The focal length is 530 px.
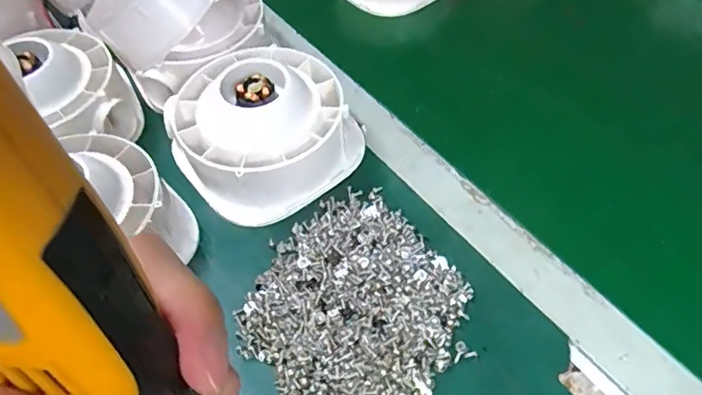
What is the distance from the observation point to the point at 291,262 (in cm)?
36.3

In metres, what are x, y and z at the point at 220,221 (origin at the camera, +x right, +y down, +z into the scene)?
(-0.099, 0.018, 0.402)

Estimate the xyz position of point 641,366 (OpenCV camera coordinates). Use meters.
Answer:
(0.175, 0.102, 0.318)

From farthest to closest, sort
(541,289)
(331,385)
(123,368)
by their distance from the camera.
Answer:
(541,289) > (331,385) > (123,368)

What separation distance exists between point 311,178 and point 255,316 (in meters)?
0.12

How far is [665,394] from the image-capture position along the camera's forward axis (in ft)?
1.01

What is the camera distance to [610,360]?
1.058 feet

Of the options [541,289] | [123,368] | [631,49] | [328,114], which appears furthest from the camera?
[631,49]

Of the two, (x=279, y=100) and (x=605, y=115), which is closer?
(x=279, y=100)

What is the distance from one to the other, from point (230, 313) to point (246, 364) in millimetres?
38

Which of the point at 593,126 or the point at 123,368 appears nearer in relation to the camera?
the point at 123,368

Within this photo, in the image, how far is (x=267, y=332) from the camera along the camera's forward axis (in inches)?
13.22

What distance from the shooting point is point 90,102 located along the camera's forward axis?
411 millimetres

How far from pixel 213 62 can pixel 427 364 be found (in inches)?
11.09

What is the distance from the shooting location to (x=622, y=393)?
1.022ft

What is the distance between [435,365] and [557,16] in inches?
20.51

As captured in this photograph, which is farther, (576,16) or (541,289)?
(576,16)

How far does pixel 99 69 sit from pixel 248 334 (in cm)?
26.4

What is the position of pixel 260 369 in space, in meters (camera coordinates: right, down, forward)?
(-0.055, 0.106, 0.325)

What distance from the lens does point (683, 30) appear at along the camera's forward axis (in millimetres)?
614

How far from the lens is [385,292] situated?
1.138 feet

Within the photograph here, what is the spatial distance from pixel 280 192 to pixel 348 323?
0.12 m

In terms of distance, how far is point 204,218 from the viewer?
401 mm
